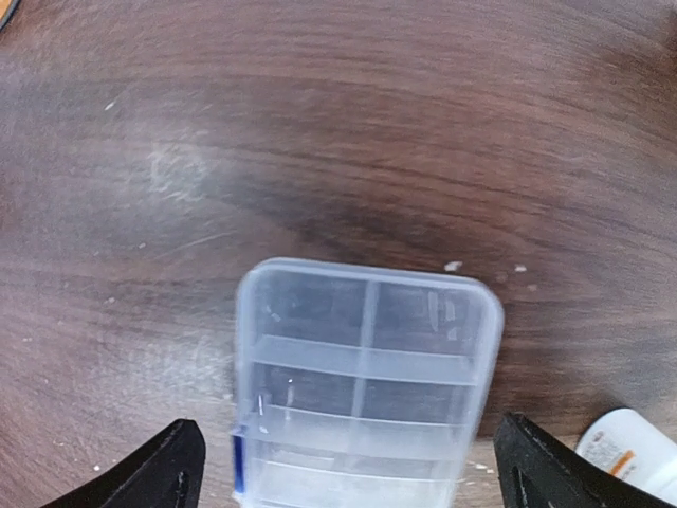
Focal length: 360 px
How far is pixel (526, 304) to pixel (479, 101) (cm)?
Answer:
Roughly 6.3 centimeters.
Give the depth of pixel (158, 407) relative to the camera. Use cm.
Answer:
Roughly 11.4 centimeters.
Please verify whether the lens is less than 4 centimeters from pixel (524, 140).
Answer:
No.
How far off is pixel (479, 101) from whoever took this picture (cm)?
Answer:
Roughly 9.6 centimeters.
